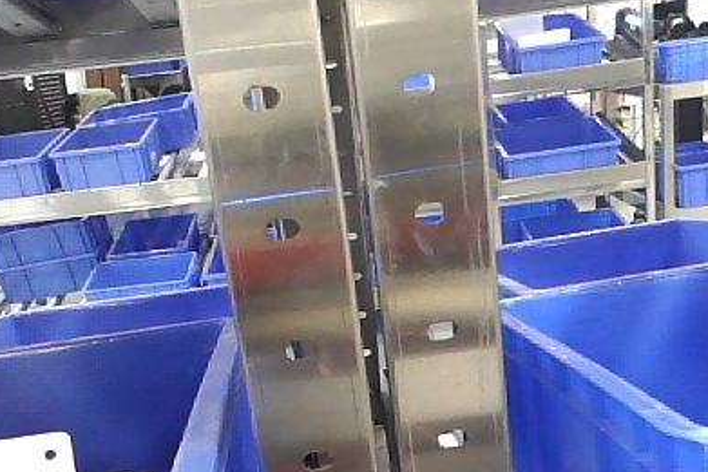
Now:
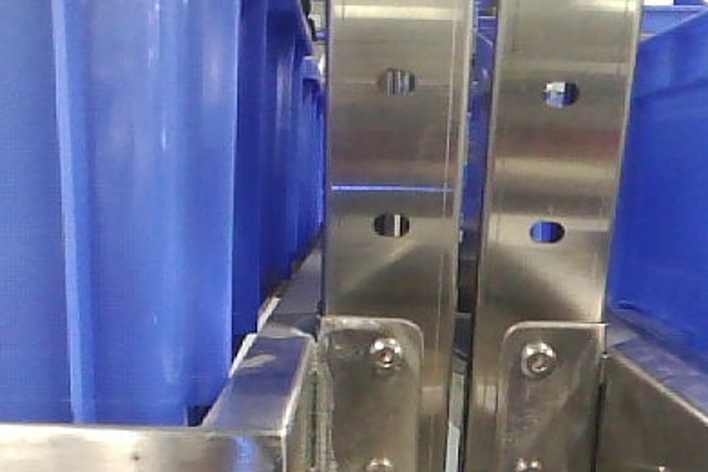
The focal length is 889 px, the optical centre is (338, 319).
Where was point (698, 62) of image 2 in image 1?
[573, 399]
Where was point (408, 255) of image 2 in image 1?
out of view
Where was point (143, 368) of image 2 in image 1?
out of view
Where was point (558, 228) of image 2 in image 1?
out of view
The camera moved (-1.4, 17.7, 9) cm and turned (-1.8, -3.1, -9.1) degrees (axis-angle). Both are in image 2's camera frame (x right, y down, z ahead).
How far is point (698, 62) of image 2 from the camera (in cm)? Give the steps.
In image 1: (573, 399)
Lens distortion: small
With the camera's turn undone = (573, 399) rotated by (1.8, 3.1, 9.1) degrees = (611, 412)
Shift in y = 412 − 62 = 350 px
Pixels from centre = 412 − 319 = 93 px
Depth = (focal length × move down − pixels from centre × move ahead) / shift = (889 × 17.7 − 93 × 9) / 350 = (15735.3 − 837) / 350 = 14898.3 / 350 = 42.6 cm
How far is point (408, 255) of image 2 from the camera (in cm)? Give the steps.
In image 1: out of view, so can't triangulate
Depth by eye ≈ 32.2 cm
